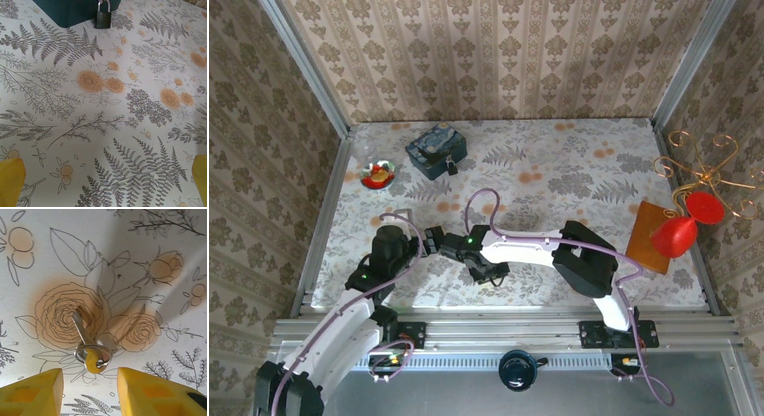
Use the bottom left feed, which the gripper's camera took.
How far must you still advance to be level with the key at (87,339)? 0.3 inches
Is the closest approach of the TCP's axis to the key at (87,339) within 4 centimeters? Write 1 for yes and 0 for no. 1
